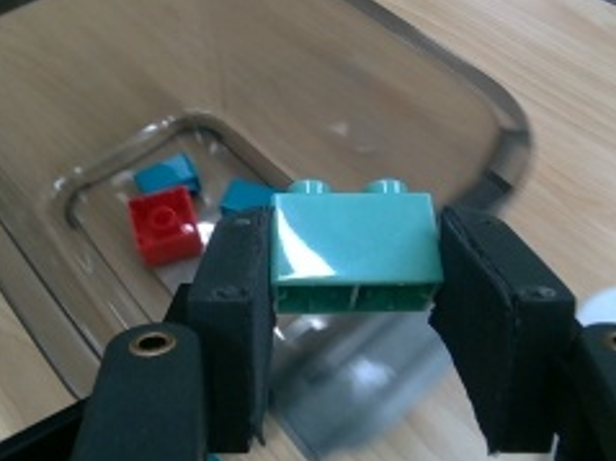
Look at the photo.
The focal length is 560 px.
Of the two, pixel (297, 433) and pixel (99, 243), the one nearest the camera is pixel (297, 433).
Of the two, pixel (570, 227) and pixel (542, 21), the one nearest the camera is pixel (570, 227).
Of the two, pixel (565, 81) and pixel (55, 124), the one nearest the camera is pixel (55, 124).
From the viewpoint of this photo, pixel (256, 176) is 0.33 m away.
